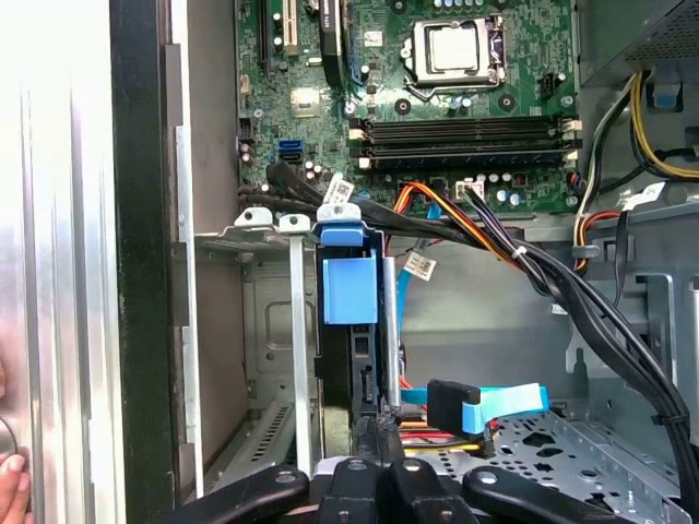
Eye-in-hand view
- Could you work out the distance between point (605, 483) and the disk at (366, 359)?
- 15.0 cm.
- How far does the camera sit from the disk at (366, 359)?
- 17.7 cm.
- Q: distance between point (518, 294) and point (413, 164)?
- 12.9 cm.
- From the camera, how far is point (518, 294)?
- 32.8 cm.
- Give the 3D distance separating point (433, 67) and point (52, 273).
- 32.9 cm.
- Tell me if point (52, 273) is farther away than point (634, 19). True or false?
- True.
